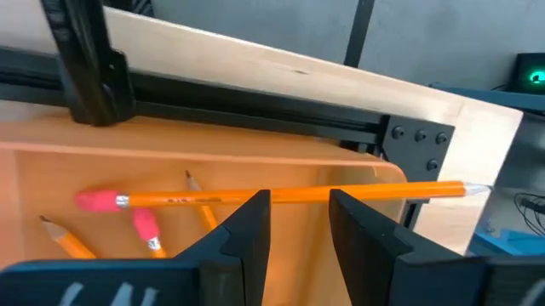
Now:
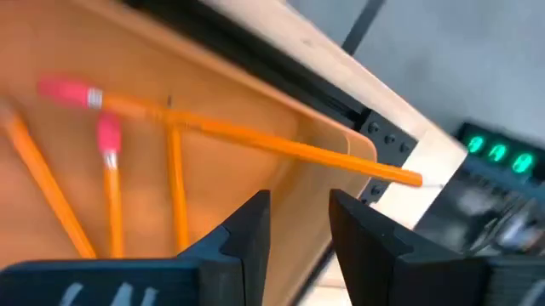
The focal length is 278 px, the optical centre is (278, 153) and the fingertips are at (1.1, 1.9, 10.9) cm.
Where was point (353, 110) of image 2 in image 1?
[370, 122]
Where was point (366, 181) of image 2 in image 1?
[402, 203]
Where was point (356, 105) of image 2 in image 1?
[372, 117]
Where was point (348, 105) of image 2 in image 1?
[363, 120]
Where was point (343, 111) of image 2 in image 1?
[360, 126]
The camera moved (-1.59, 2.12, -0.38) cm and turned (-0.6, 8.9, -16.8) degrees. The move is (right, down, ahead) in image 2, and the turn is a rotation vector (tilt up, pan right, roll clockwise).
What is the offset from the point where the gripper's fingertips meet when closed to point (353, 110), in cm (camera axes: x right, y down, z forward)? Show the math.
In image 1: (370, 122)
Lens distortion: small
Corrected for the turn = (370, 122) rotated by (0.6, -8.9, 16.8) degrees = (330, 141)
Shift in y = 141 - 110 = 31 px
Pixels from centre = 141 - 153 = -12 px
Depth = (focal length * move down - pixels from centre * move ahead) / shift = (278 * 2.12 - (-12) * (-0.38)) / 31 = (589.36 - 4.56) / 31 = 584.8 / 31 = 18.9 cm
Right of the camera = (x - centre x) * depth / focal length = (353 - 278) * 18.9 / 278 = 5.1 cm
Down from the camera = (y - centre y) * depth / focal length = (110 - 153) * 18.9 / 278 = -2.9 cm
From the fingertips = (right, down, depth) - fingertips = (5.1, -2.9, 18.9) - (1.1, 1.9, 10.9) = (4.0, -4.8, 8.0) cm
Would closing now pinch that exact spot? no
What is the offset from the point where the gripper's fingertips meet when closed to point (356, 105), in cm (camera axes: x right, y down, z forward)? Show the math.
In image 1: (372, 117)
Lens distortion: small
Corrected for the turn = (372, 117) rotated by (0.6, -8.9, 16.8) degrees = (333, 137)
Shift in y = 137 - 105 = 32 px
Pixels from centre = 137 - 153 = -16 px
Depth = (focal length * move down - pixels from centre * move ahead) / shift = (278 * 2.12 - (-16) * (-0.38)) / 32 = (589.36 - 6.08) / 32 = 583.28 / 32 = 18.2 cm
Right of the camera = (x - centre x) * depth / focal length = (356 - 278) * 18.2 / 278 = 5.1 cm
Down from the camera = (y - centre y) * depth / focal length = (105 - 153) * 18.2 / 278 = -3.1 cm
From the fingertips = (right, down, depth) - fingertips = (5.1, -3.1, 18.2) - (1.1, 1.9, 10.9) = (4.0, -5.0, 7.3) cm
Would closing now pinch that exact spot? no
